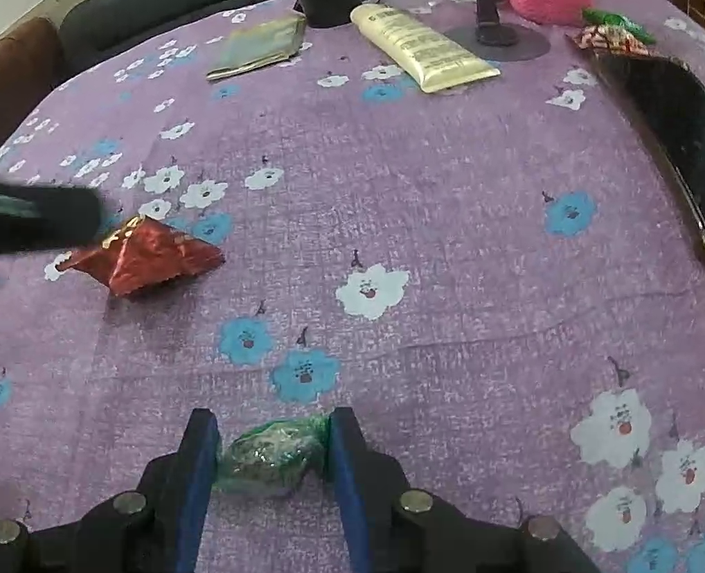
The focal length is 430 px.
point [454, 431] distance to camera: 118 mm
lens-to-point [546, 519] distance: 72 mm
point [217, 77] z distance from camera: 318 mm
greater camera distance (point [421, 24], point [56, 95]): Point [56, 95]
point [147, 143] or point [80, 454] in front: Point [80, 454]
est. distance point [147, 143] to point [56, 95]: 397 mm
estimated 3D distance, point [217, 77] to point [454, 431]: 329 mm
